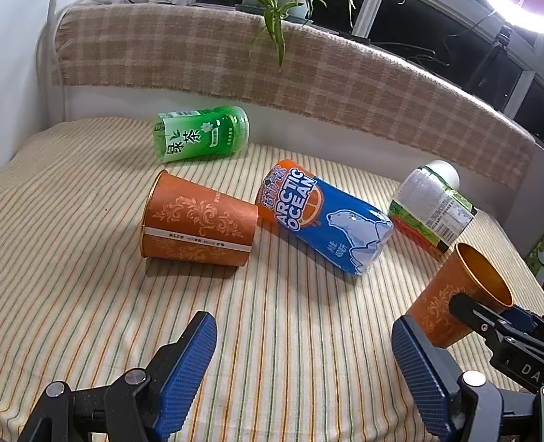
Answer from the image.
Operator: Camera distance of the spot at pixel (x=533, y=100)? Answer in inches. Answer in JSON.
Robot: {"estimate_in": 41.1}
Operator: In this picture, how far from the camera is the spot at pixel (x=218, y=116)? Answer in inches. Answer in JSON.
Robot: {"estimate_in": 14.1}
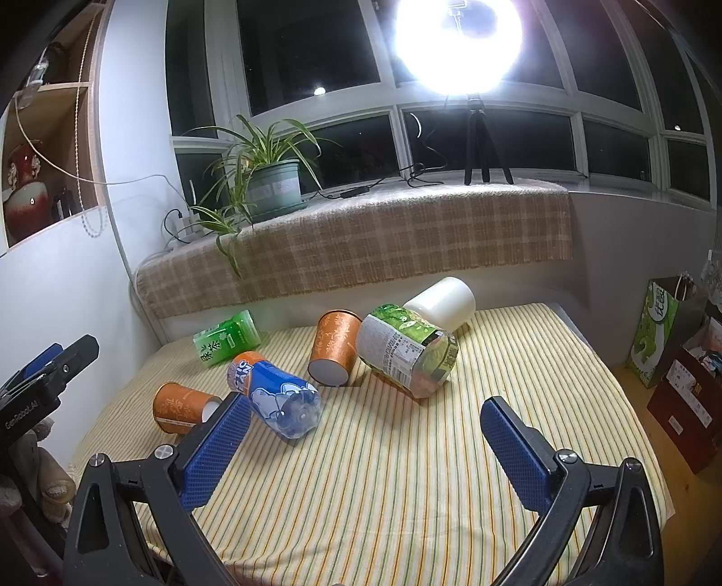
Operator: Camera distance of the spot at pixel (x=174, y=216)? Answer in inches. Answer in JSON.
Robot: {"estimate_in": 25.2}
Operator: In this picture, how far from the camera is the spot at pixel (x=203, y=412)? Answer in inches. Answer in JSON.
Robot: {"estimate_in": 10.6}
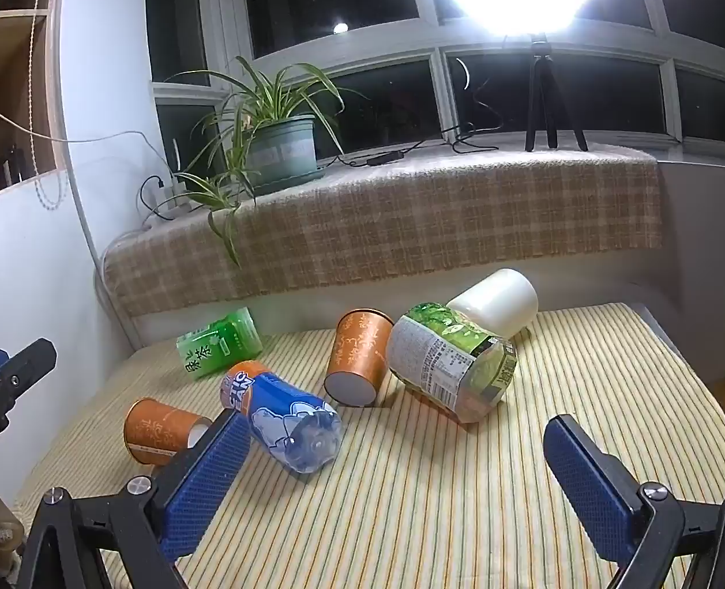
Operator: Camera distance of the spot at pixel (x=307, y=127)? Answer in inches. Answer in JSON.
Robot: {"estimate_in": 22.1}
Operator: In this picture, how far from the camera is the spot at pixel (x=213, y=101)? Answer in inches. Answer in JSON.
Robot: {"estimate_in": 39.1}
